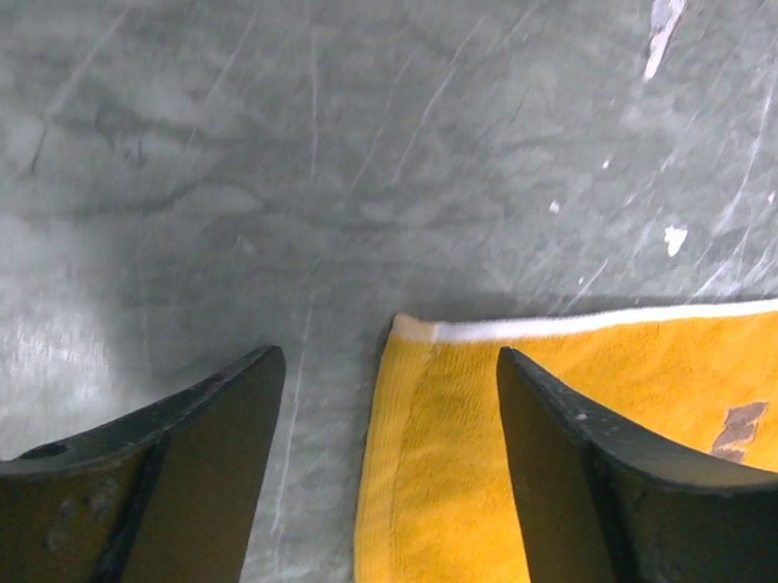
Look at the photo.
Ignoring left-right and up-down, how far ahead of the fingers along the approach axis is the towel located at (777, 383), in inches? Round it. 2 in.
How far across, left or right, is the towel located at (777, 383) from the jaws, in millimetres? 202 mm to the right.
